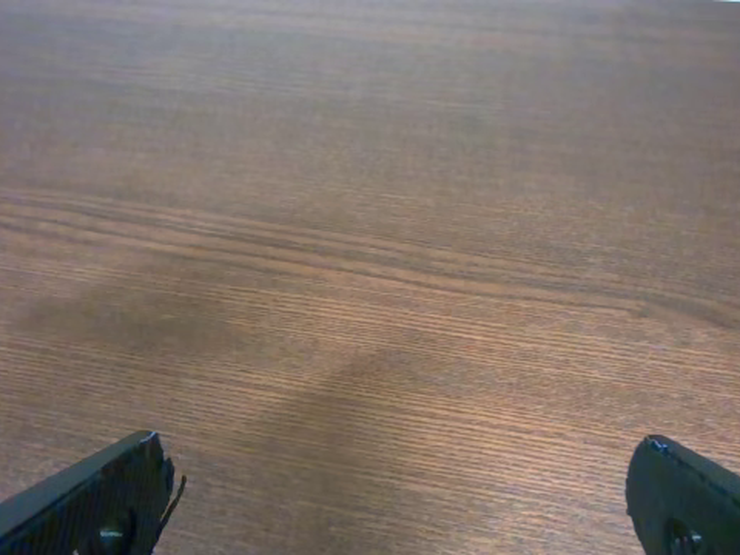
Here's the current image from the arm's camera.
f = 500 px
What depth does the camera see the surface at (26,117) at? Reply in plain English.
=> From where the picture was taken, the surface at (26,117) is about 37.9 centimeters away.
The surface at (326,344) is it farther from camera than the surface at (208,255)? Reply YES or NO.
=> NO
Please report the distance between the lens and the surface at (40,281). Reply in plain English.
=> The surface at (40,281) has a depth from the camera of 27.8 centimeters.
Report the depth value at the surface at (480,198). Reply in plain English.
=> The surface at (480,198) appears at a camera distance of 31.0 centimeters.
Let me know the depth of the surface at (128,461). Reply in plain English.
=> The depth of the surface at (128,461) is 8.5 centimeters.
